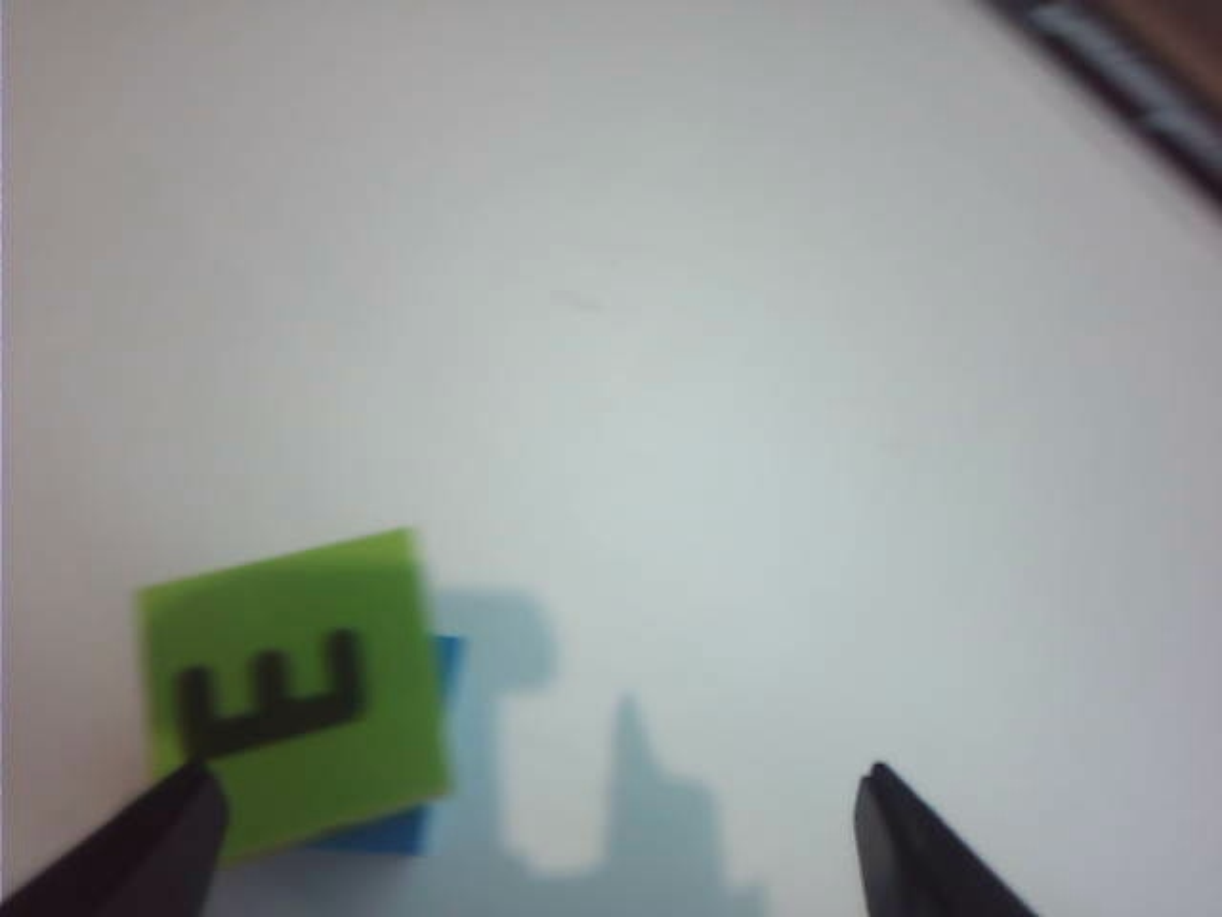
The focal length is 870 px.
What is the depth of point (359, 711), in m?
0.151
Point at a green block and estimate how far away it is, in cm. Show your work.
Location: (291, 673)
Edge pixels: (262, 563), (324, 831)
Apparent size = √((324 − 262)² + (831 − 563)²) = 275 px
Actual size ≈ 4.7 cm
Depth = focal length × actual size / apparent size = 870 × 4.7 / 275 = 14.9 cm
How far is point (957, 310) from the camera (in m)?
0.340
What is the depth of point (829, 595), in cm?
28.8
